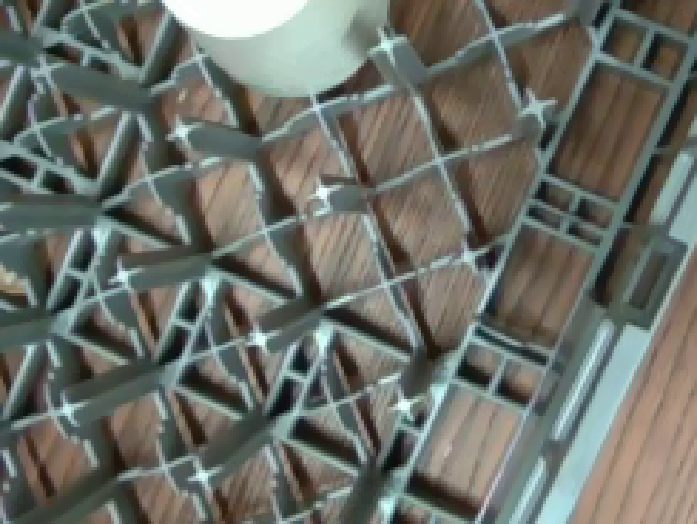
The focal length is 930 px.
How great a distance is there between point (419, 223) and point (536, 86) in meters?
0.07

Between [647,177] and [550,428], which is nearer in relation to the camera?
[550,428]

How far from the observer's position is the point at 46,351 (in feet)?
1.35

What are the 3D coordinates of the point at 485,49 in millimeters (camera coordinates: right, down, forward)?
(57, -89, 382)

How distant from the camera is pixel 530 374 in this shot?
37.8cm

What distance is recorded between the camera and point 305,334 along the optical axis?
392 mm

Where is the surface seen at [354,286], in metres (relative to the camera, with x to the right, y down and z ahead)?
(0.003, 0.010, 0.396)

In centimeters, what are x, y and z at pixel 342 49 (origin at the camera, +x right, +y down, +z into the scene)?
(-0.2, -7.8, 33.7)

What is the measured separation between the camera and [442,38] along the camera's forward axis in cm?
38.8

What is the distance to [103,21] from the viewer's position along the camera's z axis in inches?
15.52

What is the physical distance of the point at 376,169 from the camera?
393 millimetres

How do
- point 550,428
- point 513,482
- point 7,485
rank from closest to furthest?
point 550,428, point 513,482, point 7,485

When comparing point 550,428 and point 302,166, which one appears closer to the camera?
point 550,428

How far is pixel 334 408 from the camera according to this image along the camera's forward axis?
390 millimetres

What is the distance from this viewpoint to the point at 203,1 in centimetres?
28.6

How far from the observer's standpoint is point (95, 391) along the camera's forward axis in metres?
0.38

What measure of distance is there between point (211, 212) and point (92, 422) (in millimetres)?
107

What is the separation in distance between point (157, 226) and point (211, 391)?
0.247 feet

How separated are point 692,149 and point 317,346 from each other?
0.17 metres

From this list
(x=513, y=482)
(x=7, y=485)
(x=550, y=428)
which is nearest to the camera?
(x=550, y=428)

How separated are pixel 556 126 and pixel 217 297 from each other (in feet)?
0.52

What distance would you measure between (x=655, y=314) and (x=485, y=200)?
118 mm

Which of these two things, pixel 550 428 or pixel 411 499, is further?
pixel 411 499
